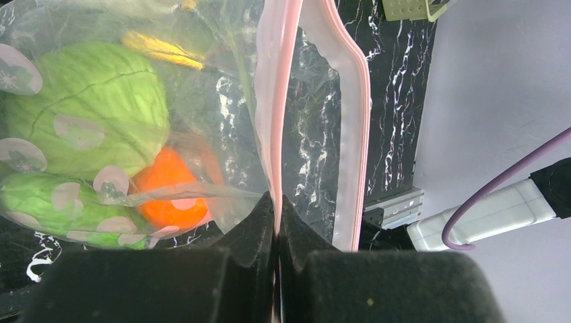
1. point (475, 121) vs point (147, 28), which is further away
point (475, 121)
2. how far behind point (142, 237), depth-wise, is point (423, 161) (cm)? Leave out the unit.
51.0
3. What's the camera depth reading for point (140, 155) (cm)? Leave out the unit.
23.7
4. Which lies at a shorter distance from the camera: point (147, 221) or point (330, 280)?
point (330, 280)
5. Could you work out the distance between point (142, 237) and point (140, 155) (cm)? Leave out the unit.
7.6
